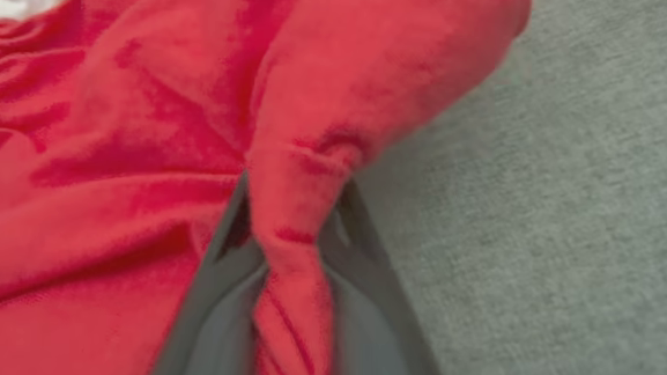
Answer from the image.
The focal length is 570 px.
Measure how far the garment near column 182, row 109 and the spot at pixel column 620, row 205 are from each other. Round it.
Estimated: 9 centimetres.
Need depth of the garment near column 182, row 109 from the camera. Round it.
Around 11 centimetres.
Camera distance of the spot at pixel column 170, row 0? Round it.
Maybe 10 centimetres.
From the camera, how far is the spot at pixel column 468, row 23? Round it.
It's about 9 centimetres away.
